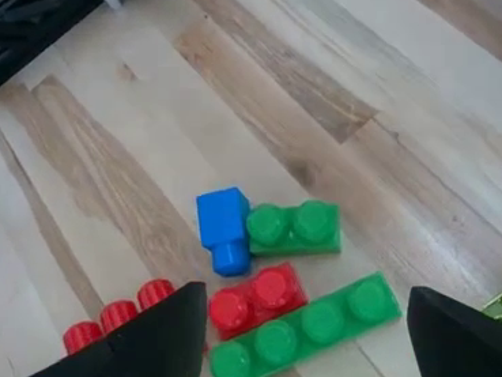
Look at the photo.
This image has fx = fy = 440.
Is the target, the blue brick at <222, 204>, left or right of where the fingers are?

Left

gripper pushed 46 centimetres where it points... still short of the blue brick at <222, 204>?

No

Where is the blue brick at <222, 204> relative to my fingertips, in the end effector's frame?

Left by 4.3 centimetres / down by 3.9 centimetres / forward by 20.1 centimetres

